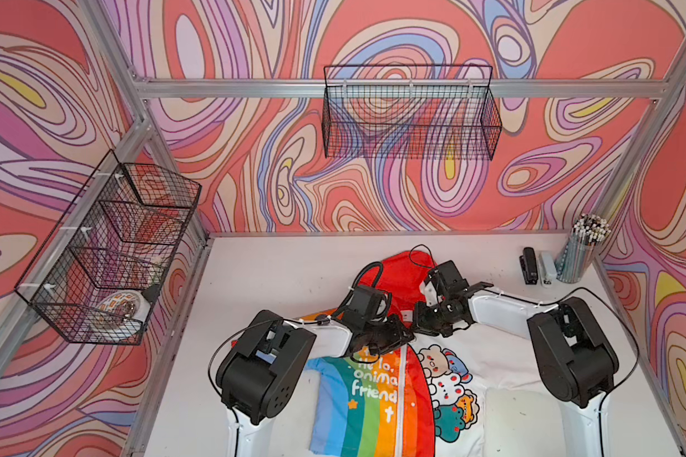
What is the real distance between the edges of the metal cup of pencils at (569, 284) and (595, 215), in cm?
19.8
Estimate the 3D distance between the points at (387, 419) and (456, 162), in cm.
67.7
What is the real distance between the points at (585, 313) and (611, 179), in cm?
69.4
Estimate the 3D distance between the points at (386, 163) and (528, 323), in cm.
65.2
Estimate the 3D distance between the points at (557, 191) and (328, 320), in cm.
81.3
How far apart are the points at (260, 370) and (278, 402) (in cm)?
4.8
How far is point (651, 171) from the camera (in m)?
1.01
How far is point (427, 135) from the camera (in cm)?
103.1
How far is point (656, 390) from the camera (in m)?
0.96
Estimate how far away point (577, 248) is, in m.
1.02
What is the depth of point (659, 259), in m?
0.96
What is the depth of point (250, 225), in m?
1.25
